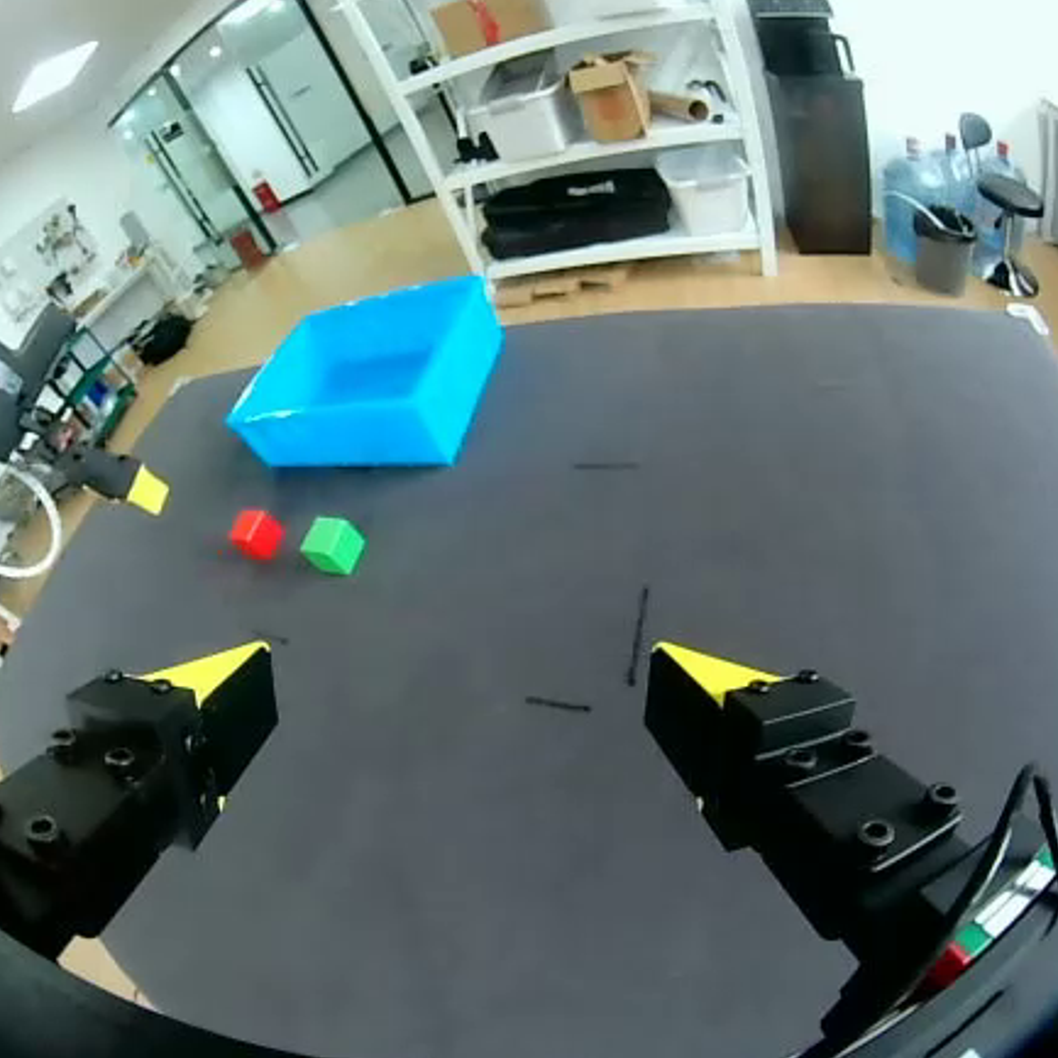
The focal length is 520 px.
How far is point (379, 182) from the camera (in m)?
3.375
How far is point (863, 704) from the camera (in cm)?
18.2
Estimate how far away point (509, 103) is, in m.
1.332
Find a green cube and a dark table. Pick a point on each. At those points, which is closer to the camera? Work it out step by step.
Green cube: pixel (331, 546), depth ~ 35.8 cm
Dark table: pixel (824, 541), depth ~ 24.5 cm
Comparison: 24.5 < 35.8
Closer to the camera: dark table
